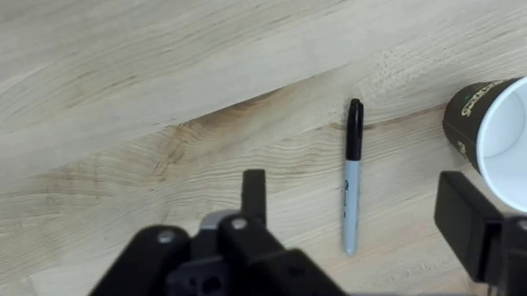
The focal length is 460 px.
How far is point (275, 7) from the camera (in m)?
0.367
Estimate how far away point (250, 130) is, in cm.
38.9
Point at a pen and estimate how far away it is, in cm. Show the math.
Location: (354, 129)
Edges: (349, 256), (355, 99)
Size in pixels = √((355 − 349)² + (256 − 99)²) = 157 px
Real size ≈ 13.9 cm
Depth = focal length × real size ÷ size in pixels = 460 × 13.9 ÷ 157 = 40.7 cm
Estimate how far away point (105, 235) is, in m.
0.415
